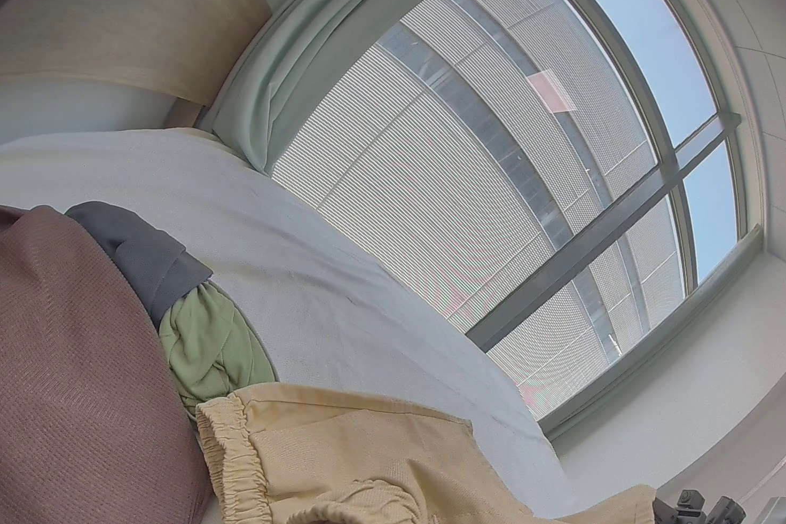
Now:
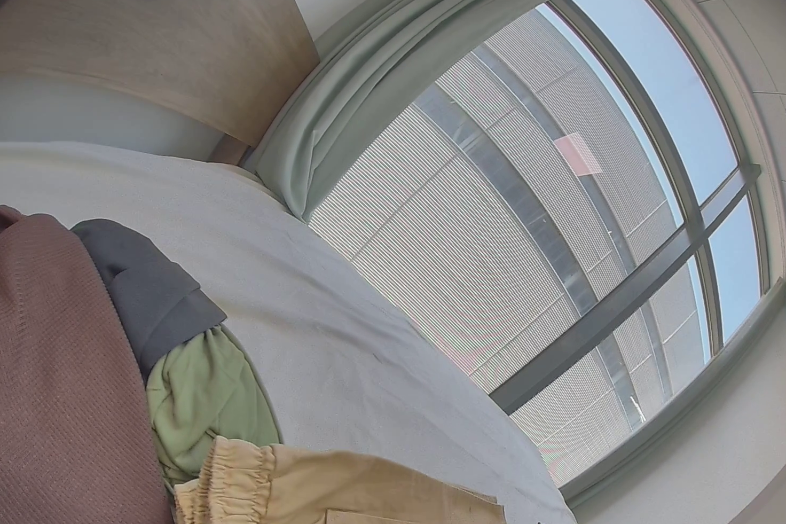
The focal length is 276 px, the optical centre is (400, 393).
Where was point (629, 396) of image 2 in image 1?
[607, 333]
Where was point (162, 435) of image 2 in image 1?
[177, 371]
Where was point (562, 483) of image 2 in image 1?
[543, 414]
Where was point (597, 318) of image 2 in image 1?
[571, 253]
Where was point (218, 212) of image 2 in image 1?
[186, 176]
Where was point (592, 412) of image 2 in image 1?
[569, 347]
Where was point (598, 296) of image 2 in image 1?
[573, 232]
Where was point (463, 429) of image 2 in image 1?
[438, 362]
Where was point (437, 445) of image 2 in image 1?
[412, 375]
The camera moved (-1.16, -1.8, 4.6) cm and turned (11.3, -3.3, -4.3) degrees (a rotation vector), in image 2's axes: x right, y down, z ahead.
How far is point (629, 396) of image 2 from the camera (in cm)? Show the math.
In image 1: (607, 333)
Lens distortion: too large to triangulate
Depth ≈ 151.5 cm
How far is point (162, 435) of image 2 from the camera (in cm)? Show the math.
In image 1: (177, 371)
Lens distortion: too large to triangulate
Depth ≈ 12.7 cm
